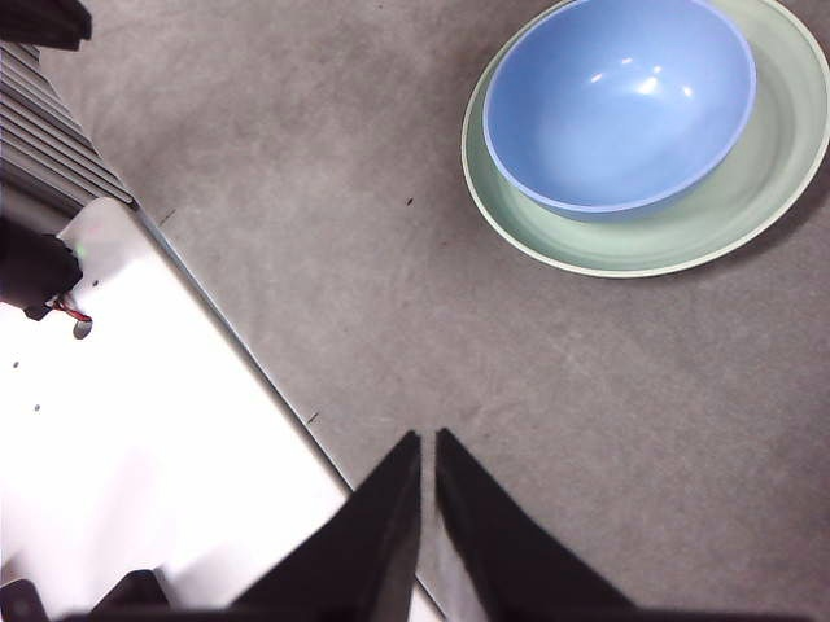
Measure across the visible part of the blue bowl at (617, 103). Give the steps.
Physical span ≈ 13.6 cm
Edges: (484, 110), (751, 110)
Span in pixels = 751 - 484 = 267 px
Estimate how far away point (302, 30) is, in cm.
48.8
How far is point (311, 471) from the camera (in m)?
0.358
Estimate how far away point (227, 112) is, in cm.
48.8
